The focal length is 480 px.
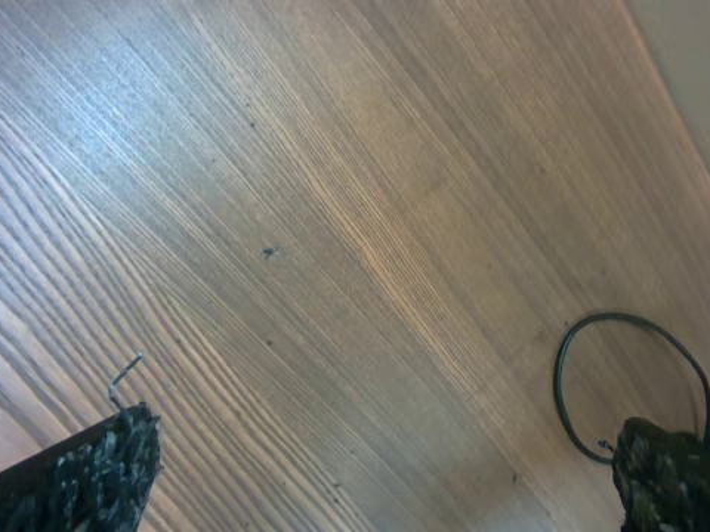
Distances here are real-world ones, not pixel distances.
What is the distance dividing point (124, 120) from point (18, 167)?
6.7 cm

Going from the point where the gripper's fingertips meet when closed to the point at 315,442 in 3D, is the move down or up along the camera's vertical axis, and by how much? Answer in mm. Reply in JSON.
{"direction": "down", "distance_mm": 99}

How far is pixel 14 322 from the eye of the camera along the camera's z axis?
0.30 m

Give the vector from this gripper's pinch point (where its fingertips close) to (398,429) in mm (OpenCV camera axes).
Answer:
(29, 98, 289)

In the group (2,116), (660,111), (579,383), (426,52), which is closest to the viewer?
(2,116)

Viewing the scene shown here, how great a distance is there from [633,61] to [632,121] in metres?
0.06

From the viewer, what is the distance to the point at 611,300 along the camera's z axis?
456mm

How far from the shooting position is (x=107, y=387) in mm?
320

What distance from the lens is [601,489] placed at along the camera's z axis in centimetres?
45.3

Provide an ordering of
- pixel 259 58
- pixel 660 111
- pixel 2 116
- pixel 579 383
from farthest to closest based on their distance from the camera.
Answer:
pixel 660 111
pixel 579 383
pixel 259 58
pixel 2 116

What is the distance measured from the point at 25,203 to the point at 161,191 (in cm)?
7.6

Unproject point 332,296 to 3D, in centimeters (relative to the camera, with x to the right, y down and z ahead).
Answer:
(-1.7, 2.3, 36.6)

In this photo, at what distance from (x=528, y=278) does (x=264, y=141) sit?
0.26 meters

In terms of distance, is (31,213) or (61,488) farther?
(31,213)

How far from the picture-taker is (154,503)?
328 mm

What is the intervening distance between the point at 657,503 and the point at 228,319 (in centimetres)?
30.0

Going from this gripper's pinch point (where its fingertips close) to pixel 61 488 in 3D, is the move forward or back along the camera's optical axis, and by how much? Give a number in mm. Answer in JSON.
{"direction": "back", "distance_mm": 23}

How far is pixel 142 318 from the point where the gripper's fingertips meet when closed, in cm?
27.3

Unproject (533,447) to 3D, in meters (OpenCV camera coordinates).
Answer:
(0.164, 0.166, 0.426)

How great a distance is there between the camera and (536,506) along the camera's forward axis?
0.43 meters

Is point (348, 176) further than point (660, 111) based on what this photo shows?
No

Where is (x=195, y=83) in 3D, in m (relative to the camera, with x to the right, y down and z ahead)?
(-0.108, -0.125, 0.336)

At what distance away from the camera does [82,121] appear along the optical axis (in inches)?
12.40

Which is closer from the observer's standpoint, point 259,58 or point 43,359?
point 43,359

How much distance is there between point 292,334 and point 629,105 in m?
0.40

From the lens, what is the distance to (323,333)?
36.4 cm

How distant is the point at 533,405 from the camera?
0.43m
